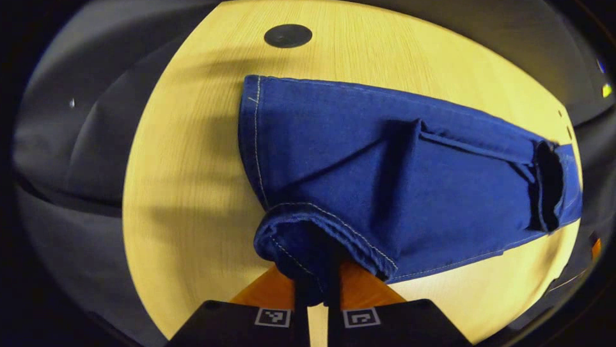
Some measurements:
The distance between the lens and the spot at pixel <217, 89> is 17 cm.
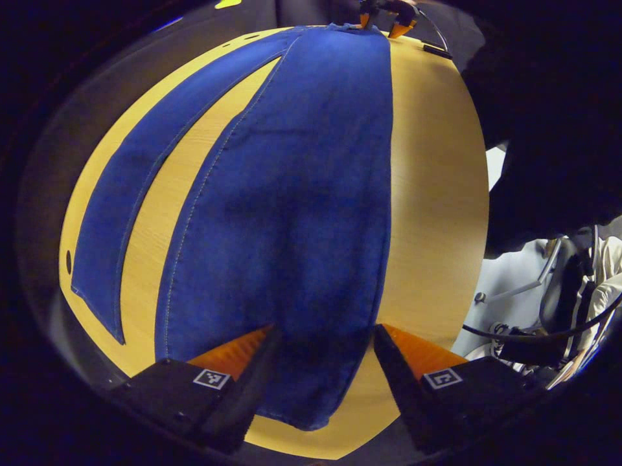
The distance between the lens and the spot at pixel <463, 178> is 14 cm.
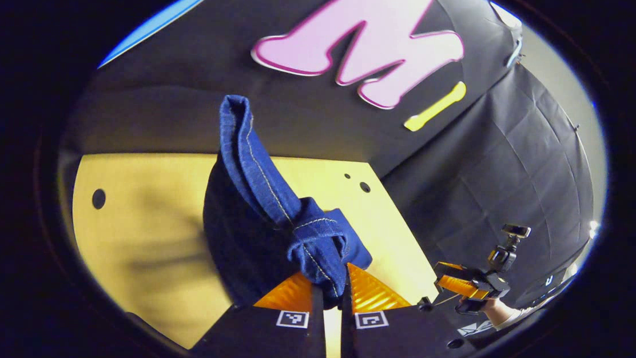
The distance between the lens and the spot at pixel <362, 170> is 76 cm.
